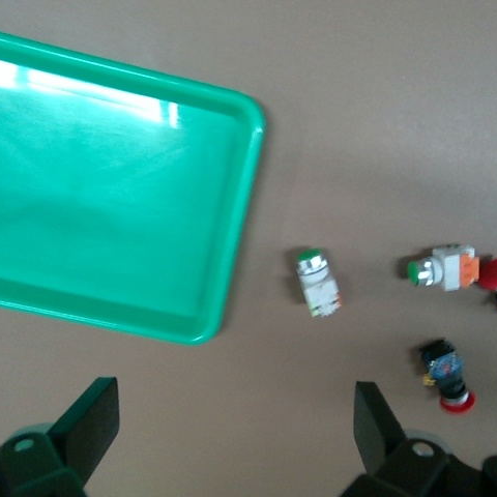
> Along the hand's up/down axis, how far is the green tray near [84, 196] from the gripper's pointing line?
4 inches up.
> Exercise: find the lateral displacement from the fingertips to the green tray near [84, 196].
6 inches to the left.
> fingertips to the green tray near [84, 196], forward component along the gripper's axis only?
About 9 inches.
